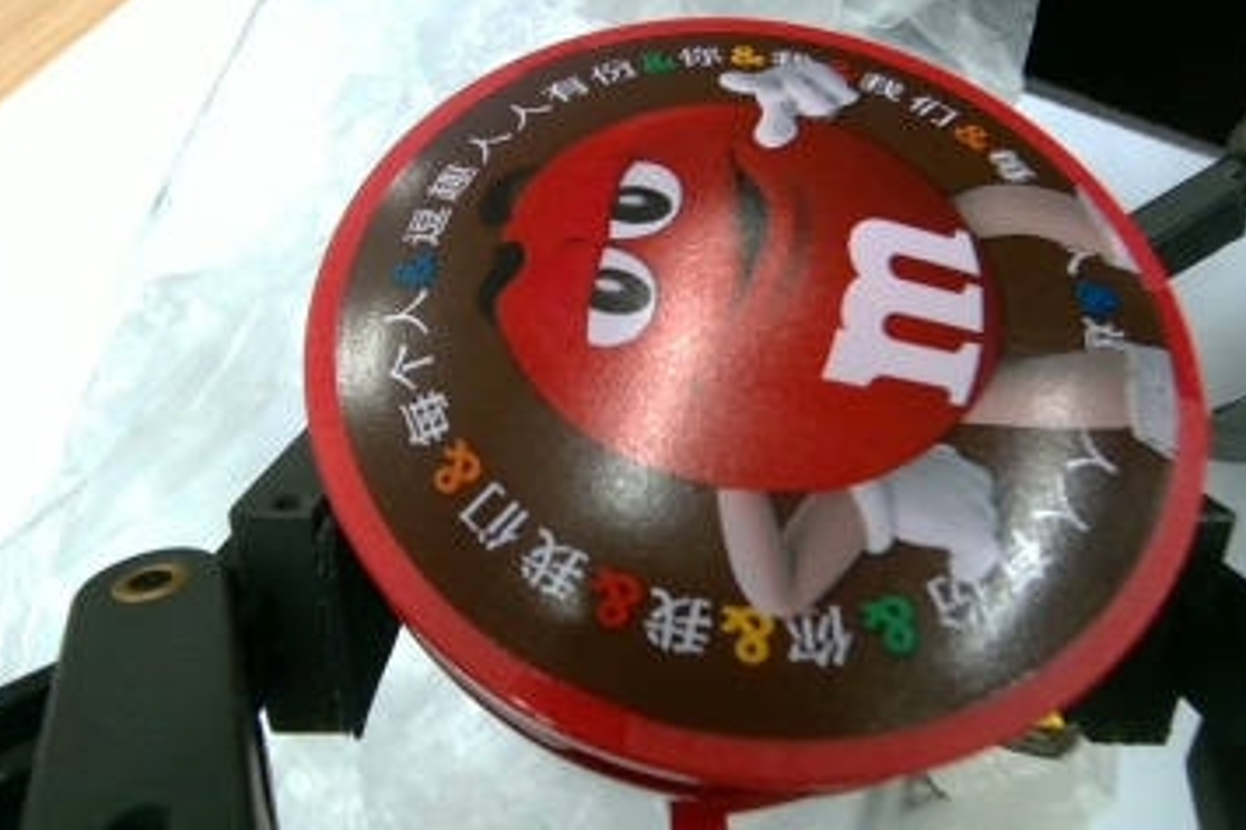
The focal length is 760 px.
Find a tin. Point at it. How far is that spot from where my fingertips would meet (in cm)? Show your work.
Where the fingertips would meet: pixel (674, 453), depth ≈ 11.2 cm
Tin: pixel (757, 393), depth ≈ 7.2 cm
Forward = object depth - fingertip depth = 7.2 - 11.2 = -4.0 cm
Right of the fingertips ≈ 0.4 cm
Down from the fingertips ≈ -0.8 cm
Total distance = √(forward² + right² + down²) = √((-4.0)² + 0.4² + (-0.8)²) = 4.1 cm
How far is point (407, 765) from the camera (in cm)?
18.2
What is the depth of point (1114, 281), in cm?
7.9
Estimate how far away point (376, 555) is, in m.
0.066
